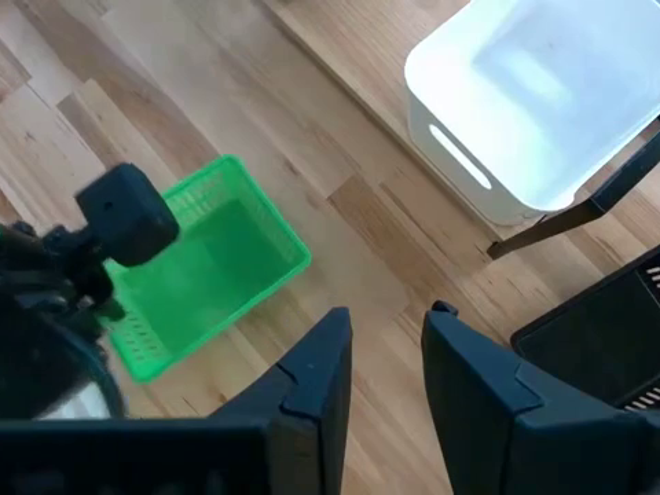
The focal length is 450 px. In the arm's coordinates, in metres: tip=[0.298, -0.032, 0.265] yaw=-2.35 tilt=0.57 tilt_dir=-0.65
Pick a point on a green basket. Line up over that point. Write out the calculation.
Green basket: pixel (235, 255)
Where the gripper would land: (387, 336)
Gap right in the image ≈ -0.133 m
Gap up in the image ≈ 0.070 m
Image right, in the arm's axes = (cos(yaw), sin(yaw)) = (cos(-2.35), sin(-2.35)) = (-0.703, -0.711)
Image up, in the arm's axes = (-sin(yaw), cos(yaw)) = (0.711, -0.703)
Move = gap right · image right + gap up · image up = -0.133 · (-0.703, -0.711) + 0.070 · (0.711, -0.703) = (0.143, 0.045) m
Target = tip + move = (0.298, -0.032) + (0.143, 0.045) = (0.441, 0.013) m
Distance to move = √(0.143² + 0.045²) = 0.150 m
Already lined up (within 0.02 m)? 0.150 ≥ 0.02, so no
